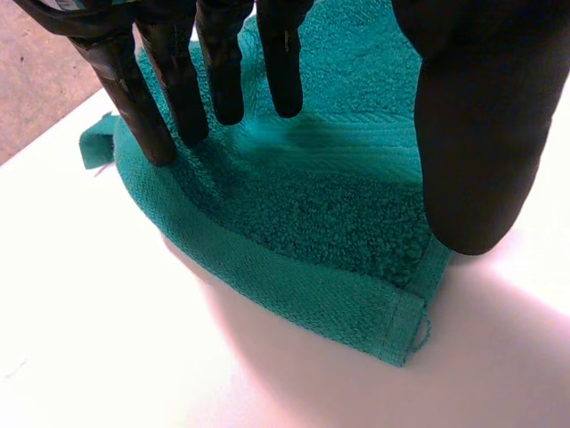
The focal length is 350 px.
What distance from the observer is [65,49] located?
0.585 metres

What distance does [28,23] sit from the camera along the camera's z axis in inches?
21.62

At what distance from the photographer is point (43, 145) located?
20.55 inches

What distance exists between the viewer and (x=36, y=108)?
0.591 m

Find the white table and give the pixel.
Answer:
(107, 357)

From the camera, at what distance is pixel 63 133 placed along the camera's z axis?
0.514 meters

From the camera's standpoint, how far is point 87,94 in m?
0.624

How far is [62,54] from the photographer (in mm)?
585

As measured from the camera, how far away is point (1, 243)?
0.922ft
